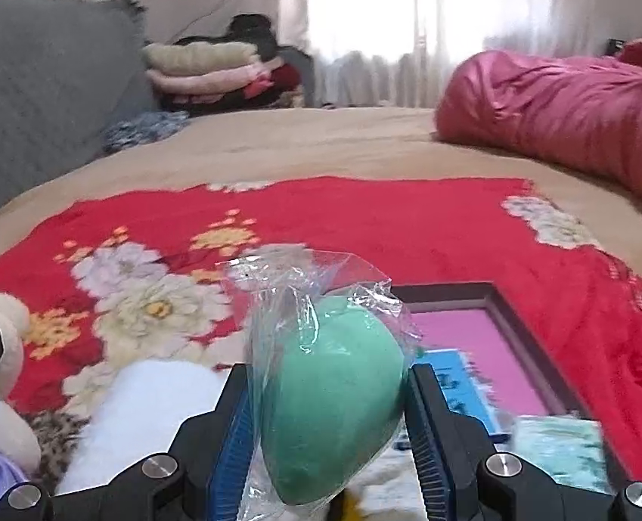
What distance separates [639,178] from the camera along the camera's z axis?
2.378 feet

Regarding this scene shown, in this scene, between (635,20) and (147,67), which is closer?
(147,67)

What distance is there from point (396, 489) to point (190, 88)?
197.2 cm

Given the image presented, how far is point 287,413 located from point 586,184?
0.93 meters

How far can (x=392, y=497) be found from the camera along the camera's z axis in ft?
0.67

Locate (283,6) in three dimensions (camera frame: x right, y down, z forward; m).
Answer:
(-0.237, -1.525, 2.511)

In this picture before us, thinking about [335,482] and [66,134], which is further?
[66,134]

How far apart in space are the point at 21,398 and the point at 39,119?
1.02 metres

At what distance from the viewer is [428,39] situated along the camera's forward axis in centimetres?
260.8

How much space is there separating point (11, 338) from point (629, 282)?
562 millimetres

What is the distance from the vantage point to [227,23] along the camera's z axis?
8.632 ft

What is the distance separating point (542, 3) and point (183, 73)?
7.687 feet

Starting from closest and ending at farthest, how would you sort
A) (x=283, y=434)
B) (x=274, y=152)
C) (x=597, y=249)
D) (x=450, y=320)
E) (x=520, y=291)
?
(x=283, y=434)
(x=450, y=320)
(x=520, y=291)
(x=597, y=249)
(x=274, y=152)

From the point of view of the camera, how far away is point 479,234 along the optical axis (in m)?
0.62

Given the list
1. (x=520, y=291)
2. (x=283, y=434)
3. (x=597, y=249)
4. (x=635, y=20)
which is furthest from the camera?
(x=635, y=20)

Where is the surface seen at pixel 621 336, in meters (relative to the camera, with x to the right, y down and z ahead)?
(0.280, 0.072, 0.368)

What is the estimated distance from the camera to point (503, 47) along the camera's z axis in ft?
8.71

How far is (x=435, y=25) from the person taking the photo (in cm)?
256.8

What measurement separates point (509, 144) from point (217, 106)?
131.3 centimetres

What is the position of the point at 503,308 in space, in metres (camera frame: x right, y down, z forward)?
(0.167, 0.045, 0.405)

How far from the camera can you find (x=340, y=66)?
2711 millimetres

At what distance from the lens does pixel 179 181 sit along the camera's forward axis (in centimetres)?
93.2

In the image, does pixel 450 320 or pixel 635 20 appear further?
pixel 635 20
